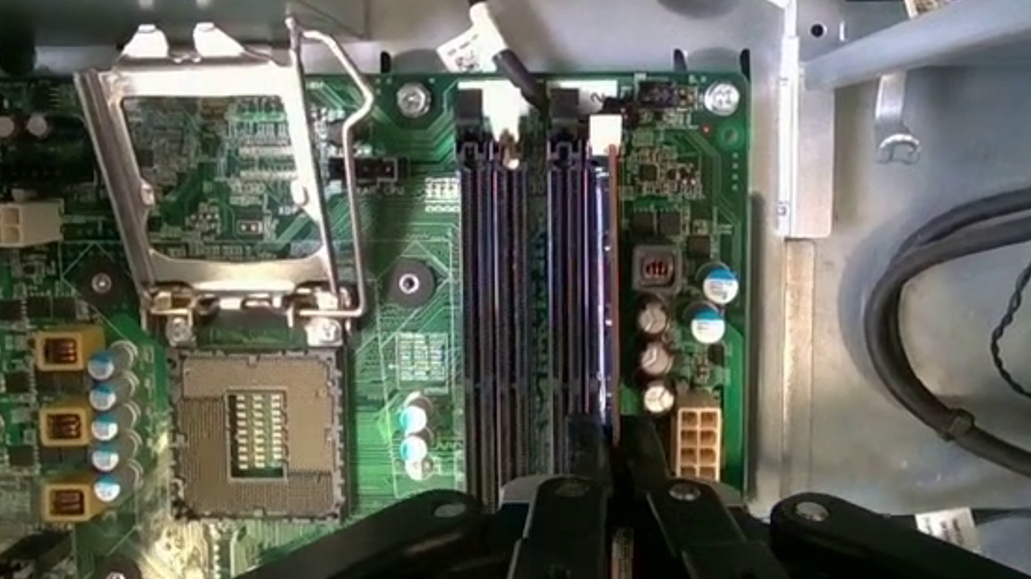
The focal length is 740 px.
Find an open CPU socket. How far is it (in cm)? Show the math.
Pixel: (252, 433)
Edge pixels: (179, 435), (340, 435)
Span in the image = 340 - 179 = 161 px
Real span ≈ 4.0 cm
Distance = focal length · real span / span in the image = 740 · 4.0 / 161 = 18.4 cm
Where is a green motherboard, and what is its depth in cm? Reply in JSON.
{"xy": [413, 293], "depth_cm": 17.7}
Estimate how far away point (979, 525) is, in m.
0.19
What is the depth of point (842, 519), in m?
0.10
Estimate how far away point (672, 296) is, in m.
0.17
